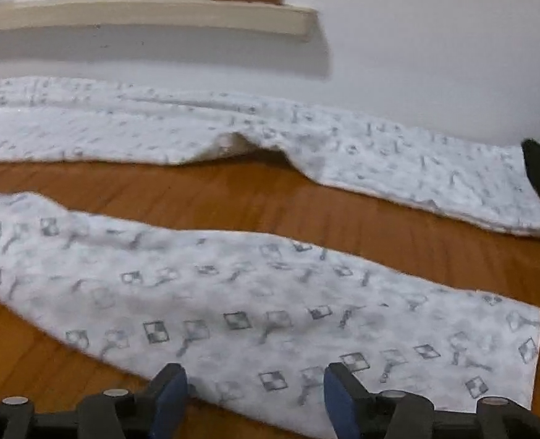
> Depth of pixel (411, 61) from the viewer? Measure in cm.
Close to 43.6 cm.
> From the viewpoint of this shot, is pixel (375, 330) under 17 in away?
Yes.
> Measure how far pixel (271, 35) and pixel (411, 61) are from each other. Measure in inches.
About 5.7 in apart.
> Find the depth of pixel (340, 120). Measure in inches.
16.6 in or so.
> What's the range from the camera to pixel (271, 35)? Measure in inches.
About 17.9 in from the camera.
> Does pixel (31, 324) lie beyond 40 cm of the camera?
No.
